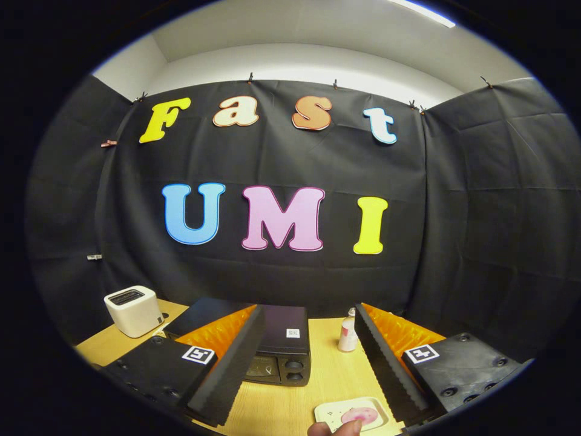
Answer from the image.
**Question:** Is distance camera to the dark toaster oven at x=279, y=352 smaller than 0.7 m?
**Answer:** Yes.

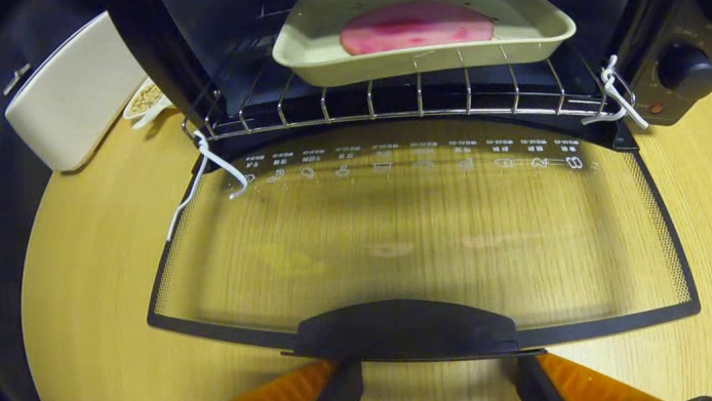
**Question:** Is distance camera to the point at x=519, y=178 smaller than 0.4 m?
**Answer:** Yes.

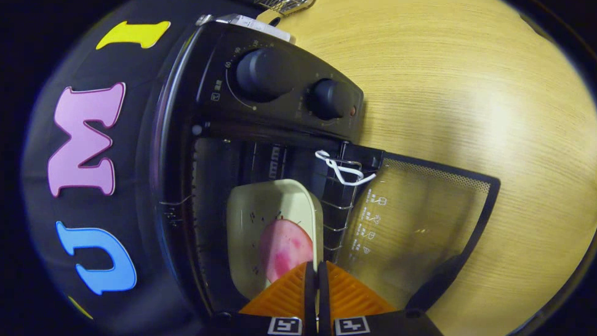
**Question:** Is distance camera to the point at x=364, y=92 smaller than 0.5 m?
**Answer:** Yes.

